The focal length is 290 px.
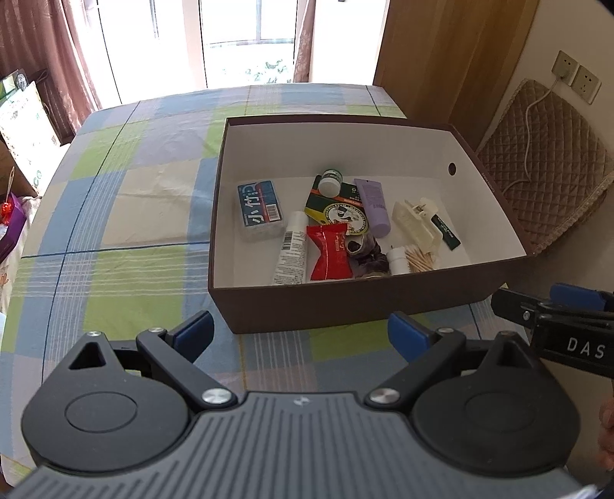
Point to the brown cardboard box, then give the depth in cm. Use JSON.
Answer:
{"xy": [346, 308], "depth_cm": 26.7}

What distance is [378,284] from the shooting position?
0.227 metres

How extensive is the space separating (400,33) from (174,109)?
585mm

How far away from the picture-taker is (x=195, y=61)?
1.370m

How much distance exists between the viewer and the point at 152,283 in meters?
0.333

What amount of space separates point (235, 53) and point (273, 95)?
2.441 metres

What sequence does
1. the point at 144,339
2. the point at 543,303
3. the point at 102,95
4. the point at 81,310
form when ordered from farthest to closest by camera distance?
the point at 102,95, the point at 81,310, the point at 543,303, the point at 144,339

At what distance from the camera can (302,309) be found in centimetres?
25.7

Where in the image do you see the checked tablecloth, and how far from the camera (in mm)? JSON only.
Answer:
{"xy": [126, 215], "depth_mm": 389}

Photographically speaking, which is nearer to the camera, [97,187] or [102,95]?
[97,187]

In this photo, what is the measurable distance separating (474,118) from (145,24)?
70.92 inches

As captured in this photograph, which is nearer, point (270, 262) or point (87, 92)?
point (270, 262)

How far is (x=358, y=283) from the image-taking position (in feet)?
0.726

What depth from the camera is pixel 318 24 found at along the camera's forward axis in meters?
1.041

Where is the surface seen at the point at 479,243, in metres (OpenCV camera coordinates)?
(0.254, -0.002, 0.353)

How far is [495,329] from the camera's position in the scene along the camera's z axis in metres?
0.318

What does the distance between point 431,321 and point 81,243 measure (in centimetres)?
51.8

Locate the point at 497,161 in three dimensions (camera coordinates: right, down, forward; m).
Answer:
(0.630, -0.272, 0.735)

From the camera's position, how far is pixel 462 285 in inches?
10.62
